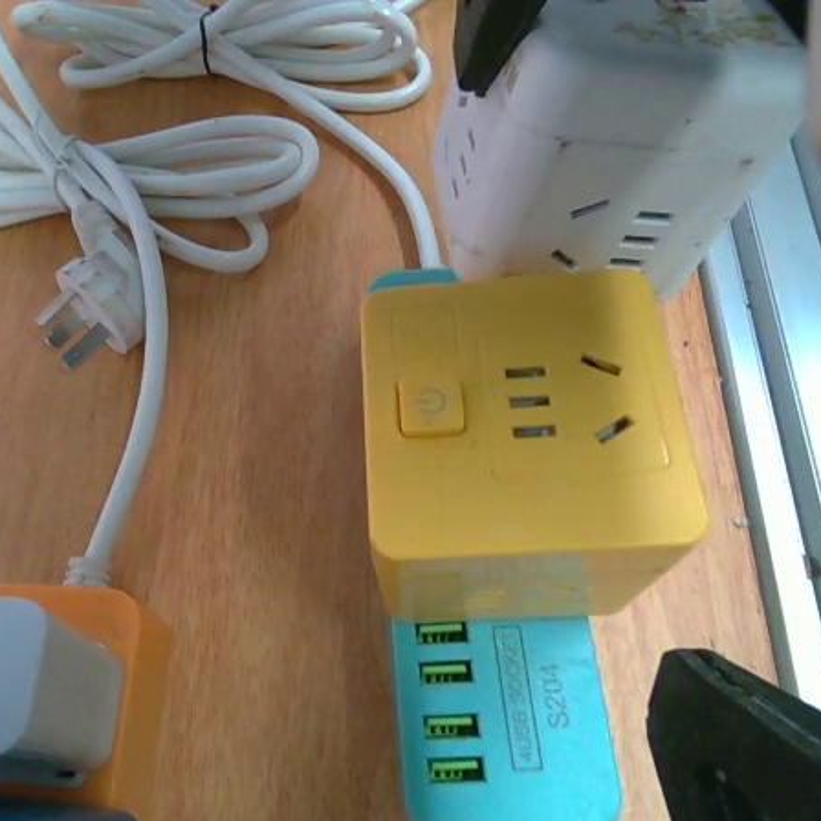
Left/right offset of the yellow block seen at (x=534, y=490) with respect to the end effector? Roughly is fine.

right: 4 cm

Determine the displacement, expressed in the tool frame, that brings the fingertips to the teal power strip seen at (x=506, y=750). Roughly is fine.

right: 4 cm / down: 6 cm / forward: 5 cm

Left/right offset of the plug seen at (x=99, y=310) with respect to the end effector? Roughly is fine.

left: 7 cm

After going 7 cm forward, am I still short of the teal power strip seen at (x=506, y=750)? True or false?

false

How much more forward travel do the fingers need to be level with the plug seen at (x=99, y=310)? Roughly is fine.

16 cm

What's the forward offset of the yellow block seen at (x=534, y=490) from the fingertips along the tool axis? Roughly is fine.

4 cm

